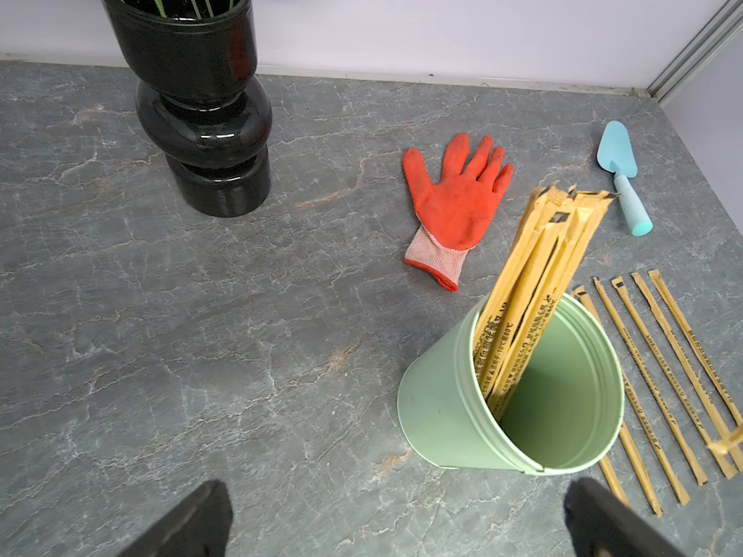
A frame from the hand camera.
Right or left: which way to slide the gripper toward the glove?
right
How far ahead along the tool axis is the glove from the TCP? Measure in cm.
36.9 centimetres
